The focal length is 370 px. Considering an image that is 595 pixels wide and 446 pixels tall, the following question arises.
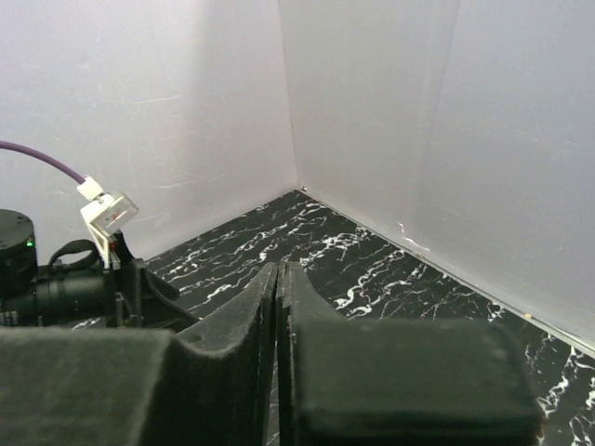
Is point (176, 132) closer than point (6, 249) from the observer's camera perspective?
No

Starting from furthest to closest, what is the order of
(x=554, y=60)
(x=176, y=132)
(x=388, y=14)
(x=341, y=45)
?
(x=176, y=132) > (x=341, y=45) > (x=388, y=14) > (x=554, y=60)

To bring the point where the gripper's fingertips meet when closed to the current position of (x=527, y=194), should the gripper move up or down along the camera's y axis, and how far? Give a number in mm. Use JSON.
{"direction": "up", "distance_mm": 67}

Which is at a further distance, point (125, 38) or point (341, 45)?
point (341, 45)

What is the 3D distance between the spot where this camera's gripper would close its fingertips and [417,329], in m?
0.116

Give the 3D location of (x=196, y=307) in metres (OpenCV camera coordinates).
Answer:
(-0.196, 0.155, 0.703)

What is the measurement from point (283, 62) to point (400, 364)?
0.944 metres

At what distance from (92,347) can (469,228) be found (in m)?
0.725

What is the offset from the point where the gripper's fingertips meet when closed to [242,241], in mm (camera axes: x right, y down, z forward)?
(-124, 18, 714)

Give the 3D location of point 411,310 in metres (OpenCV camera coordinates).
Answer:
(0.202, 0.150, 0.650)

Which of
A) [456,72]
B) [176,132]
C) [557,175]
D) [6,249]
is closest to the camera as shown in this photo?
[6,249]

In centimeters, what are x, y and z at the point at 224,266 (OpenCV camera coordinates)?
(-16.0, 8.6, 79.6)

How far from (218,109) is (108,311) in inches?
23.00

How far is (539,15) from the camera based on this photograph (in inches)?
18.59

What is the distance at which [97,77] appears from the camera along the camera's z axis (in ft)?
2.177

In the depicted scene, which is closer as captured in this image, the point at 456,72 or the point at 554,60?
the point at 554,60

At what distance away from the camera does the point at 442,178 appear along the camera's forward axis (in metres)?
0.680

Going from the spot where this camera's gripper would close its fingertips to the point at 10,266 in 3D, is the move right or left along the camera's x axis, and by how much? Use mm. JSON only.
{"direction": "left", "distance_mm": 230}

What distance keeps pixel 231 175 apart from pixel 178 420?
0.909m

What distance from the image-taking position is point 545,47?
48.0 centimetres

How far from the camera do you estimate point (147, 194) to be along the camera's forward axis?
811 mm

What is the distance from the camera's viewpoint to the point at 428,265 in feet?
2.425

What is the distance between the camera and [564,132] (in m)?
0.500

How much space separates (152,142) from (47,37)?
0.244 m

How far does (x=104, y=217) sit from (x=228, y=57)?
1.877 feet

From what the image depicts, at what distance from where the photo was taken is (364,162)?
0.824 m

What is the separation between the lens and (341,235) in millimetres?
845
